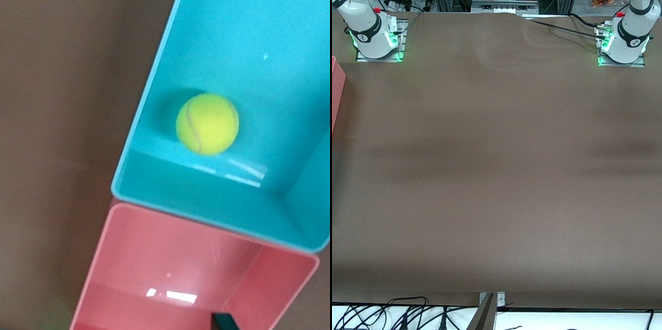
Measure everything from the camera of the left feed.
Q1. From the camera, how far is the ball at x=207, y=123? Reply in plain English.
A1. In camera coordinates, the ball at x=207, y=123 has a depth of 40.1 cm.

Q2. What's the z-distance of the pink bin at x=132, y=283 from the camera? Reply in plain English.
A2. The distance from the camera to the pink bin at x=132, y=283 comes out to 58.9 cm.

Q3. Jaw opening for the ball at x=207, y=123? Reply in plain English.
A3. A grasp on the ball at x=207, y=123 requires a jaw opening of about 6.4 cm.

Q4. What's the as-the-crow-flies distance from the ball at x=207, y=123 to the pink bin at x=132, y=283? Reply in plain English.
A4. The real-world distance between the ball at x=207, y=123 and the pink bin at x=132, y=283 is approximately 29.3 cm.

